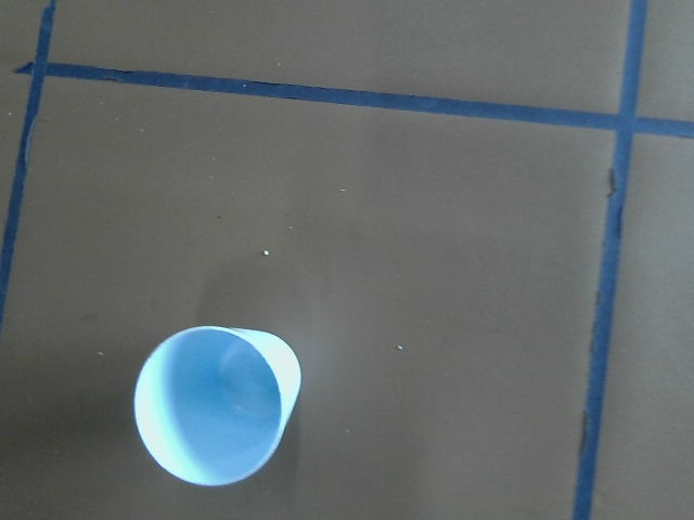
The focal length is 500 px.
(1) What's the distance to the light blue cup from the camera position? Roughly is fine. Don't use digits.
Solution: three hundred twelve millimetres
